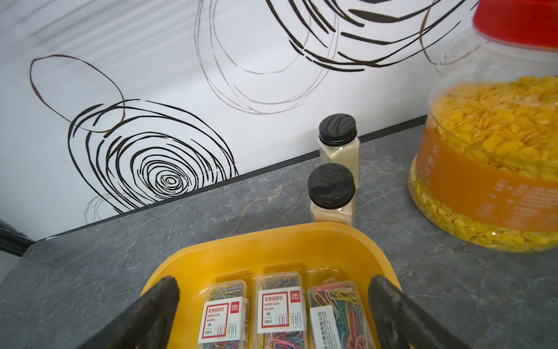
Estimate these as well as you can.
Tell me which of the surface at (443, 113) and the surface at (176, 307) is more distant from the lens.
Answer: The more distant is the surface at (443, 113).
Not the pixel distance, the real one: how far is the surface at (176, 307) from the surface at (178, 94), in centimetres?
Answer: Somewhere around 30.1 cm.
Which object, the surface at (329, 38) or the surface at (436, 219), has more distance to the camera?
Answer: That would be the surface at (329, 38).
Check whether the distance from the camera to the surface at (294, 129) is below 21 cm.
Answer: No.
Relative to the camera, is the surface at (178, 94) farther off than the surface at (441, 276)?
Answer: Yes.
